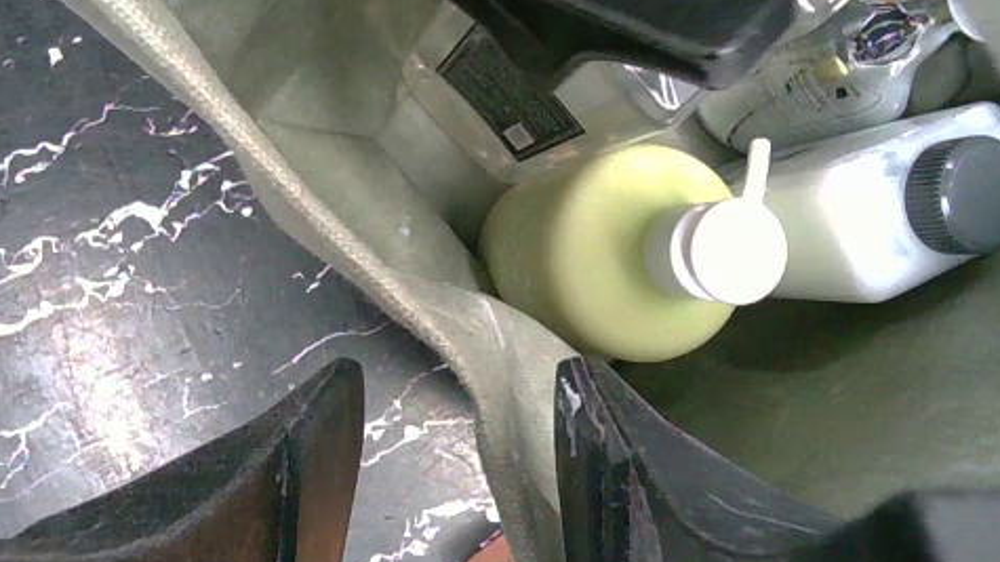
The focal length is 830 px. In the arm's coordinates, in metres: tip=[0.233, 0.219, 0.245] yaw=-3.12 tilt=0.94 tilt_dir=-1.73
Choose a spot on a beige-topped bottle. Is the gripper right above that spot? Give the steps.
Beige-topped bottle: pixel (632, 253)
Where the gripper would land: (349, 333)
Error right in the picture ≈ 0.079 m
Error up in the picture ≈ 0.028 m
Picture right, in the arm's axes = (cos(yaw), sin(yaw)) = (cos(-3.12), sin(-3.12)) = (-1.000, -0.022)
Picture up, in the arm's axes = (-sin(yaw), cos(yaw)) = (0.022, -1.000)
Move = error right · picture right + error up · picture up = 0.079 · (-1.000, -0.022) + 0.028 · (0.022, -1.000) = (-0.078, -0.030) m
Target = tip + move = (0.233, 0.219) + (-0.078, -0.030) = (0.155, 0.189) m
Distance to move = √((-0.078)² + (-0.030)²) = 0.084 m
Lined up (within 0.02 m)? 0.084 ≥ 0.02, so no
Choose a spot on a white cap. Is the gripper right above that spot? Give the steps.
White cap: pixel (721, 253)
Where the gripper would land: (349, 333)
Error right in the picture ≈ 0.089 m
Error up in the picture ≈ 0.027 m
Picture right, in the arm's axes = (cos(yaw), sin(yaw)) = (cos(-3.12), sin(-3.12)) = (-1.000, -0.022)
Picture up, in the arm's axes = (-sin(yaw), cos(yaw)) = (0.022, -1.000)
Move = error right · picture right + error up · picture up = 0.089 · (-1.000, -0.022) + 0.027 · (0.022, -1.000) = (-0.088, -0.029) m
Target = tip + move = (0.233, 0.219) + (-0.088, -0.029) = (0.145, 0.190) m
Distance to move = √((-0.088)² + (-0.029)²) = 0.093 m
Lined up (within 0.02 m)? 0.093 ≥ 0.02, so no
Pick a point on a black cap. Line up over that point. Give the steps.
Black cap: pixel (969, 190)
Where the gripper would land: (349, 333)
Error right in the picture ≈ 0.164 m
Error up in the picture ≈ 0.045 m
Picture right, in the arm's axes = (cos(yaw), sin(yaw)) = (cos(-3.12), sin(-3.12)) = (-1.000, -0.022)
Picture up, in the arm's axes = (-sin(yaw), cos(yaw)) = (0.022, -1.000)
Move = error right · picture right + error up · picture up = 0.164 · (-1.000, -0.022) + 0.045 · (0.022, -1.000) = (-0.163, -0.049) m
Target = tip + move = (0.233, 0.219) + (-0.163, -0.049) = (0.070, 0.170) m
Distance to move = √((-0.163)² + (-0.049)²) = 0.170 m
Lined up before the move (within 0.02 m)? 0.170 ≥ 0.02, so no
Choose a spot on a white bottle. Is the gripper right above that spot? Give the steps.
White bottle: pixel (885, 207)
Where the gripper would land: (349, 333)
Error right in the picture ≈ 0.148 m
Error up in the picture ≈ 0.042 m
Picture right, in the arm's axes = (cos(yaw), sin(yaw)) = (cos(-3.12), sin(-3.12)) = (-1.000, -0.022)
Picture up, in the arm's axes = (-sin(yaw), cos(yaw)) = (0.022, -1.000)
Move = error right · picture right + error up · picture up = 0.148 · (-1.000, -0.022) + 0.042 · (0.022, -1.000) = (-0.147, -0.045) m
Target = tip + move = (0.233, 0.219) + (-0.147, -0.045) = (0.086, 0.174) m
Distance to move = √((-0.147)² + (-0.045)²) = 0.154 m
Lined up (within 0.02 m)? 0.154 ≥ 0.02, so no
